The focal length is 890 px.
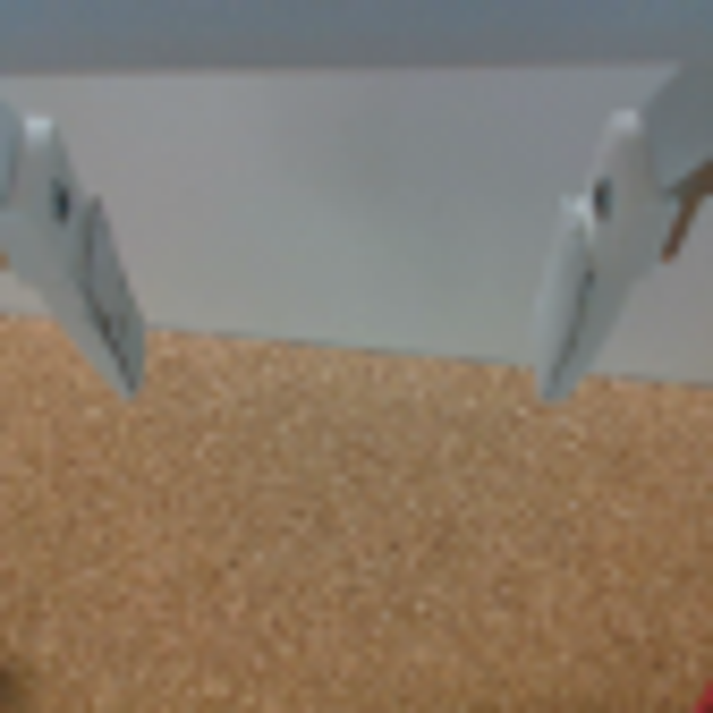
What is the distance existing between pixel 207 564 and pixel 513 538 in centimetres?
12.5

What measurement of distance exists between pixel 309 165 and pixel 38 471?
0.18 m

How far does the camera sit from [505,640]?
338mm

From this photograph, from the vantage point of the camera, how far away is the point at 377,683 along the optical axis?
1.058ft

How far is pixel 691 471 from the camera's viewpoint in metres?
0.40

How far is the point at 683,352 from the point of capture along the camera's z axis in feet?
1.43

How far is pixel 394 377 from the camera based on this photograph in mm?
440

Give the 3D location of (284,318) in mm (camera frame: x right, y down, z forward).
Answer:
(-41, -20, 450)

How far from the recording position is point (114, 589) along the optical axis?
345 mm

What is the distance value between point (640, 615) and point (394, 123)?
8.77 inches

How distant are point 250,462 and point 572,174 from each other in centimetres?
18.7

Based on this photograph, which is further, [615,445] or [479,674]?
[615,445]

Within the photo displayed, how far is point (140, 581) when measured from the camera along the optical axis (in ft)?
1.14

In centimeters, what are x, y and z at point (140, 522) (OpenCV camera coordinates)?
(-9.2, 6.8, 36.8)

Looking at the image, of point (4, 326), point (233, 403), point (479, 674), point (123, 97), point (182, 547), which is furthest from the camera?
point (4, 326)

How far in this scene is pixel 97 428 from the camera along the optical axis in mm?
405

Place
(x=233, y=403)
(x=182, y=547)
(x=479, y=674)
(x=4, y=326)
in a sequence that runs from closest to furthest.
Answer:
(x=479, y=674) → (x=182, y=547) → (x=233, y=403) → (x=4, y=326)

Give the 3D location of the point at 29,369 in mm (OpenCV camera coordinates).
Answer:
(-162, 6, 433)

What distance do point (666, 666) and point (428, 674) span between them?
0.290 ft

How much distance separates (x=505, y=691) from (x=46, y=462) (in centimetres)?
21.3

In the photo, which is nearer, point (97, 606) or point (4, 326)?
point (97, 606)

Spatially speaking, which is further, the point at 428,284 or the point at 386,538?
the point at 428,284

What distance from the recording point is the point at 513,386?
17.26 inches
